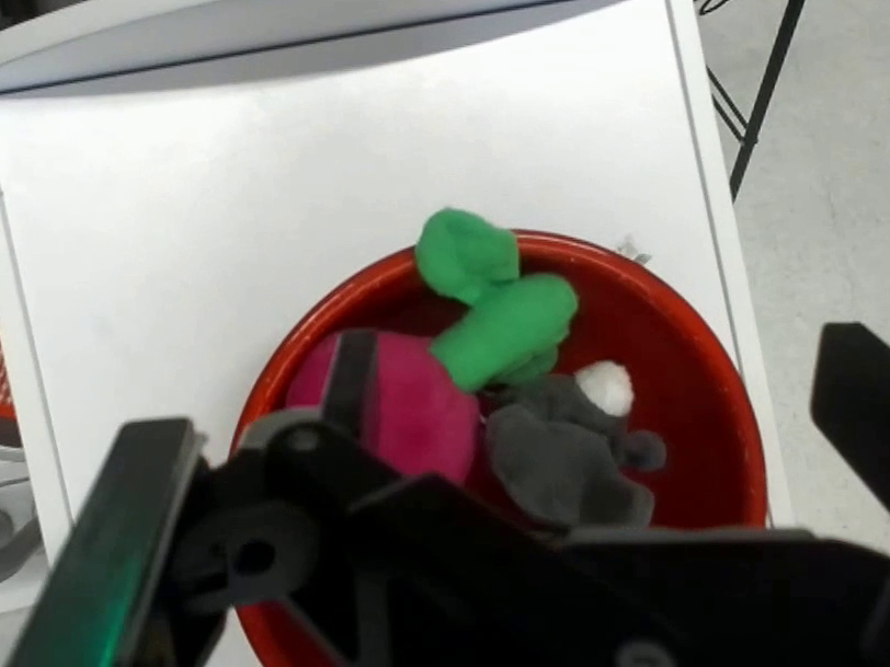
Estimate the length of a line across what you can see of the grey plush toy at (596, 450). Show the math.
Actual span ≈ 5.1 cm
Endpoints: (497, 476), (658, 435)
Span in pixels = √((658 - 497)² + (476 - 435)²) = 166 px
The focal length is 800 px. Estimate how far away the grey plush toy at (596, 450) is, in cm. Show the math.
Distance from the camera = focal length · actual span / span in pixels = 800 · 5.1 / 166 = 24.6 cm
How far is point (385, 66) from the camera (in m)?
0.279
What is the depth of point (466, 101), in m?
0.284
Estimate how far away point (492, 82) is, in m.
0.285
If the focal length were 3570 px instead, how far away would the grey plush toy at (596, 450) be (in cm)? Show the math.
Distance from the camera = focal length · actual span / span in pixels = 3570 · 5.1 / 166 = 109.7 cm
